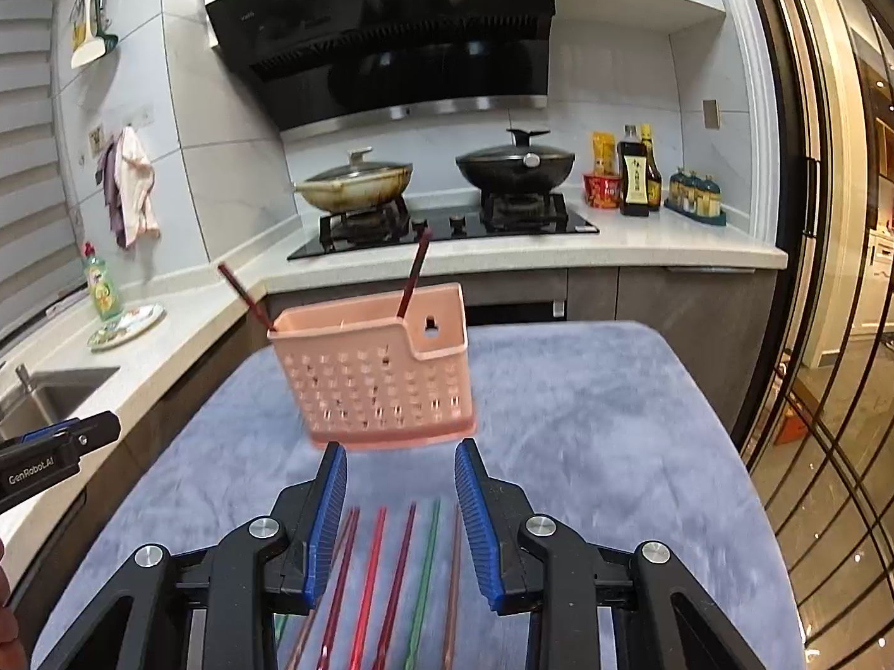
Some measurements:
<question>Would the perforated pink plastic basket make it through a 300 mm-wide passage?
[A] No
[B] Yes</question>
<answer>B</answer>
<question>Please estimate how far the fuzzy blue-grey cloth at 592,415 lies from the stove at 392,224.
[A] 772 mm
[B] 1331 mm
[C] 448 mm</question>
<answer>A</answer>
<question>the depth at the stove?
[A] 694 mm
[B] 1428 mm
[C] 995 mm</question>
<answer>C</answer>
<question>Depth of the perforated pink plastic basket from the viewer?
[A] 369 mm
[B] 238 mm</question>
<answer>A</answer>
